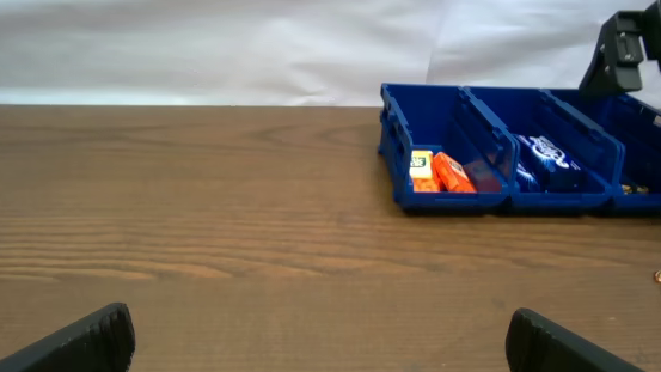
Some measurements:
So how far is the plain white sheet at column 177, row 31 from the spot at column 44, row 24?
7.3 inches or so.
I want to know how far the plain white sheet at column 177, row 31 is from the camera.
About 21.2 inches from the camera.
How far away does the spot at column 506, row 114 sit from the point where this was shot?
Around 19.4 inches.
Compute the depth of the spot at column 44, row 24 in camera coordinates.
Looks like 20.5 inches.
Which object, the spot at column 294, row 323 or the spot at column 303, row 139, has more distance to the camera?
The spot at column 303, row 139, I'd say.
